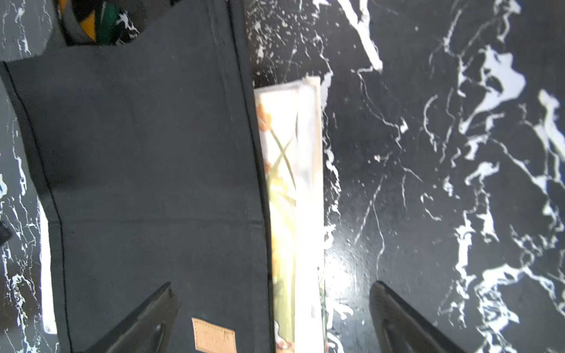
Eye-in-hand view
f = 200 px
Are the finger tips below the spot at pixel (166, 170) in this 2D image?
Yes.
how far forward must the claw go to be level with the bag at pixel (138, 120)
About 123 mm.
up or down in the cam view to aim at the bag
Shift up.
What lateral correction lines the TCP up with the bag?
Approximately 128 mm left.
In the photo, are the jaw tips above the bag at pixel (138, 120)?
No.
